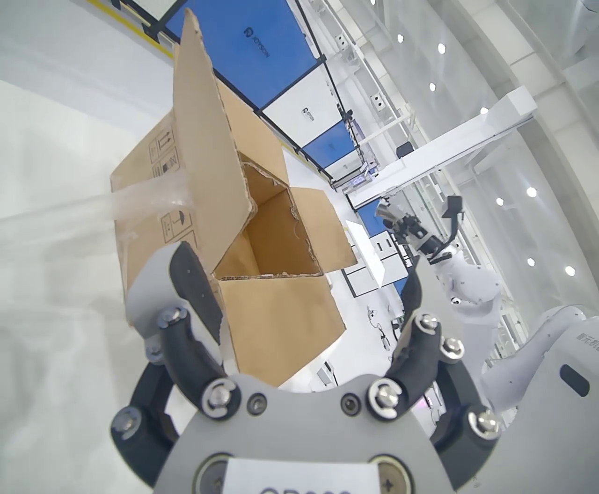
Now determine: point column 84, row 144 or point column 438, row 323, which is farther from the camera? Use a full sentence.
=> Comparing how far point column 84, row 144 and point column 438, row 323 are from the camera, the farther is point column 84, row 144.
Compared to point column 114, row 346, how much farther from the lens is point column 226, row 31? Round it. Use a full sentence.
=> Along the optical axis, point column 226, row 31 lies beyond point column 114, row 346 by 165 cm.
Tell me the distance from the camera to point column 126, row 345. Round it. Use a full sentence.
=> The camera depth at point column 126, row 345 is 26 cm.
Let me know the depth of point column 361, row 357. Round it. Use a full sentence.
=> The z-distance from the camera to point column 361, row 357 is 262 cm.
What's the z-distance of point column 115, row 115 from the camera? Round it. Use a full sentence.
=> Looking through the camera, point column 115, row 115 is about 111 cm away.
